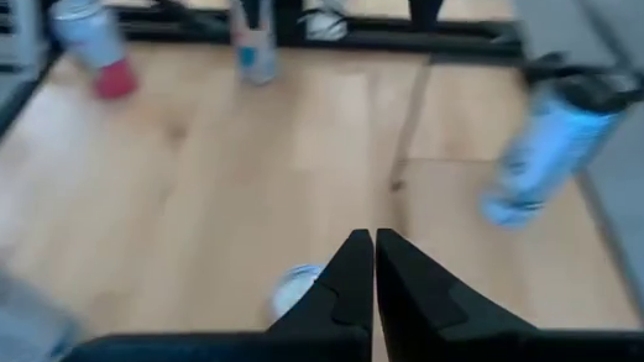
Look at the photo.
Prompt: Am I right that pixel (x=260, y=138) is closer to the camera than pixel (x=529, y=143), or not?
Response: No

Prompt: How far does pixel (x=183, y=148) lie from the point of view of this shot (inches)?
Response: 20.4

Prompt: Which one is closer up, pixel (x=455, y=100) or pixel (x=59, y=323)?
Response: pixel (x=59, y=323)

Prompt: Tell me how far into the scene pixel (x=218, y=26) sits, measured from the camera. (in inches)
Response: 25.6

